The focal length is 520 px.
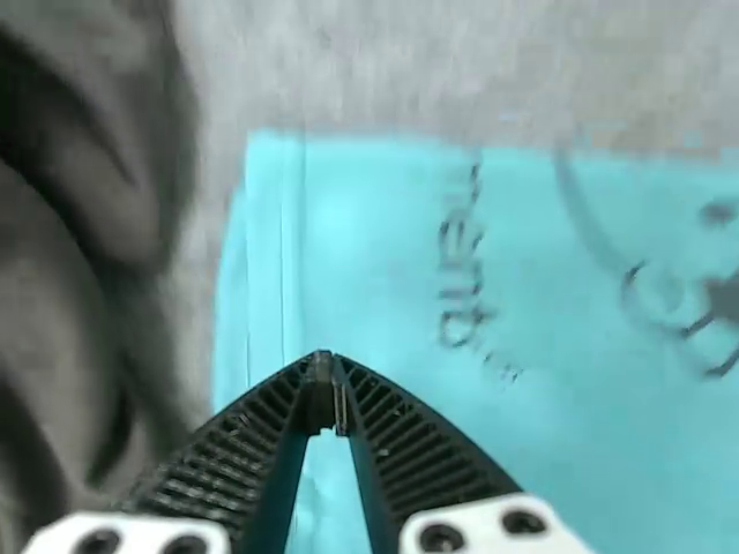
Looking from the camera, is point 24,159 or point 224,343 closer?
point 24,159

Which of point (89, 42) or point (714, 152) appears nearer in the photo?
point (89, 42)

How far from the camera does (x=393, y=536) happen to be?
7.3cm

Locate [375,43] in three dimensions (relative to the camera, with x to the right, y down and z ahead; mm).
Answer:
(6, -69, 159)

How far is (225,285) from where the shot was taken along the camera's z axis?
0.542 feet

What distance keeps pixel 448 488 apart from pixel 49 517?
144mm

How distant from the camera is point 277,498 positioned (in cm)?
9.0

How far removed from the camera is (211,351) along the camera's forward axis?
170mm

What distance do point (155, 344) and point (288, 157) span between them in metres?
0.073

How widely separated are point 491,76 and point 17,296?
146 millimetres

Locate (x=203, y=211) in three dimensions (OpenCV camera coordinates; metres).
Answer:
(-0.048, -0.018, 0.164)

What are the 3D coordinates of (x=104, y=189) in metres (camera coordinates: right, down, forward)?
(-0.071, -0.022, 0.147)

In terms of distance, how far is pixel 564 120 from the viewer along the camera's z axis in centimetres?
16.3

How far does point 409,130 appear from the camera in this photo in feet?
0.532

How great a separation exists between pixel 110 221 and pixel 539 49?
5.38 inches

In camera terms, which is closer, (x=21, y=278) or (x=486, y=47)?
(x=21, y=278)

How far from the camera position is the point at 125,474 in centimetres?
15.2

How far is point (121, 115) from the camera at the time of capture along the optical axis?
0.146 metres

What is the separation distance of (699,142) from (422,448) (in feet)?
0.462

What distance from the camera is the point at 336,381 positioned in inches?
4.39
